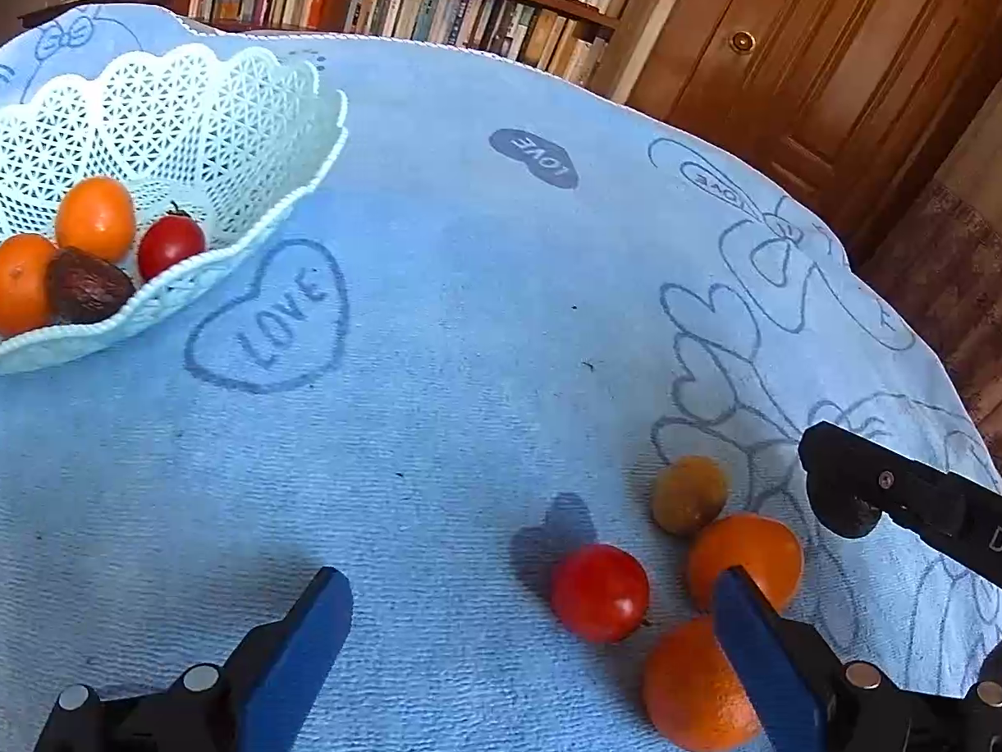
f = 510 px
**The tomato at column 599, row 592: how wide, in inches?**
1.1 inches, roughly.

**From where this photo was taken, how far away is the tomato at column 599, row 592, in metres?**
The camera is 0.126 metres from the tomato at column 599, row 592.

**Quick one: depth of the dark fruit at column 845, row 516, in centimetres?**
15.4 centimetres or so.

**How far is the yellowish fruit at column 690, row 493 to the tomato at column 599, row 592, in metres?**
Somewhere around 0.053 metres.

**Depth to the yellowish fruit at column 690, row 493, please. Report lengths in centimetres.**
16.0 centimetres.

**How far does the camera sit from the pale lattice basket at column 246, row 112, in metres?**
It's 0.182 metres away.

